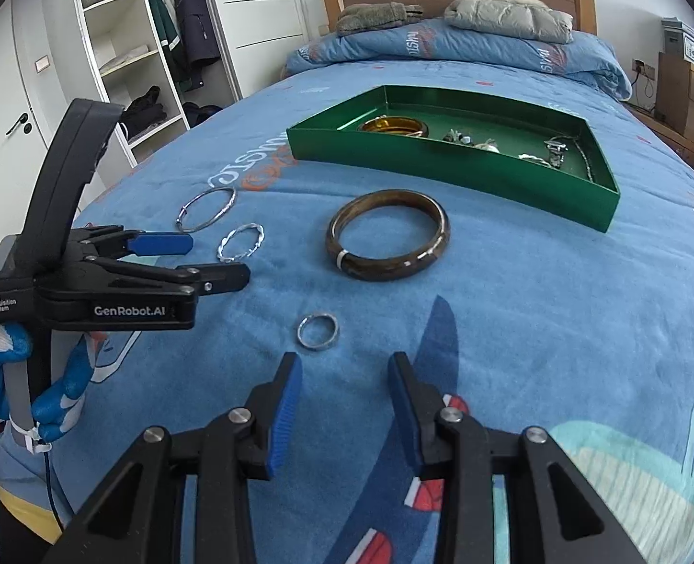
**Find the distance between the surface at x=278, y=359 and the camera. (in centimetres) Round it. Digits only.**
14

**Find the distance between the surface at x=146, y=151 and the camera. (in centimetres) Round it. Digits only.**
128

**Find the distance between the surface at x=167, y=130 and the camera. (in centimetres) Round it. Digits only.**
116

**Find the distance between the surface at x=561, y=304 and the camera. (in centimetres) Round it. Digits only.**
12

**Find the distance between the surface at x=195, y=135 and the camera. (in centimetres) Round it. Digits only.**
58

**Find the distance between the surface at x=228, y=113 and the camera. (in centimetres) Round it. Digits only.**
66

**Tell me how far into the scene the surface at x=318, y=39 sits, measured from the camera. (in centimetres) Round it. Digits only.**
109

